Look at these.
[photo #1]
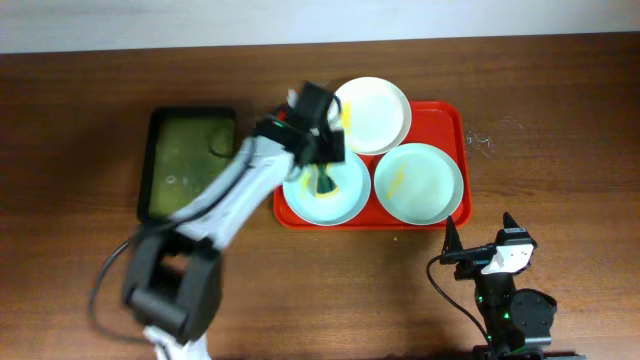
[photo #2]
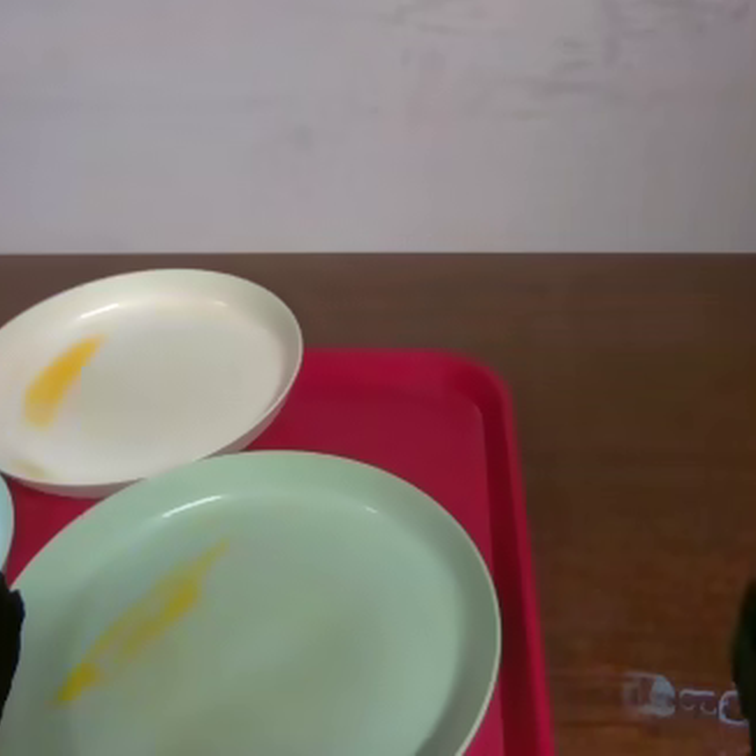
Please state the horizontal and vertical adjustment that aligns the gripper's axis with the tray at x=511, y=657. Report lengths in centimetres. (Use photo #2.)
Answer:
5.1 centimeters right; 15.1 centimeters down
